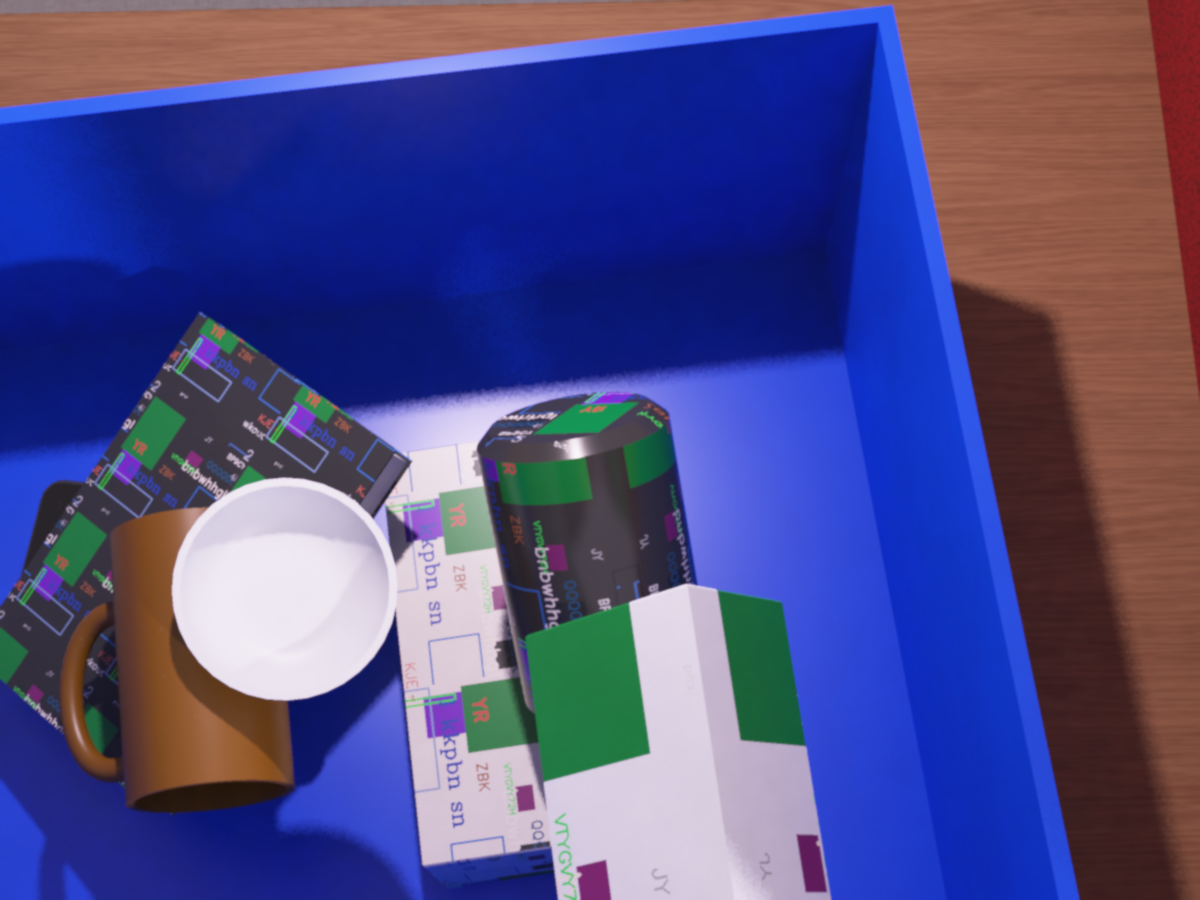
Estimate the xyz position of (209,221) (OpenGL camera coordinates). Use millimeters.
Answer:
(-176, 103, -964)

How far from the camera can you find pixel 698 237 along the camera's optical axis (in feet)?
3.44

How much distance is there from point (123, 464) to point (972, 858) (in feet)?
1.34

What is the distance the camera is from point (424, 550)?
3.136 feet

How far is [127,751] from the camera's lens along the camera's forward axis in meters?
0.85

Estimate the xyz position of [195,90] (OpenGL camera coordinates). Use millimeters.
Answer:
(-164, 145, -867)

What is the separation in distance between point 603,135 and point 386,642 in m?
0.26

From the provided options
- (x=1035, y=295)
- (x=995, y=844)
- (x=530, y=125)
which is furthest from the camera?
(x=1035, y=295)

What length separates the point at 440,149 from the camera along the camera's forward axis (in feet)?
3.05

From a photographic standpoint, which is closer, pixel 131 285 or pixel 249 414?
pixel 249 414

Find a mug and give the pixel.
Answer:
[170, 693]

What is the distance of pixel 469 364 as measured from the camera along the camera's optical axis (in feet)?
3.48

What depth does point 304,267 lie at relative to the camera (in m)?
1.02

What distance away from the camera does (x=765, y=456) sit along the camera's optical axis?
104.4cm

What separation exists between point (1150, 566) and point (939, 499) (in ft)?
0.66

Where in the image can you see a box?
(463, 680)

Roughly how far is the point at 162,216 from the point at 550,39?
0.876ft

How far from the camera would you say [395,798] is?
3.234 feet

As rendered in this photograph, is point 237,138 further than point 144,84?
No
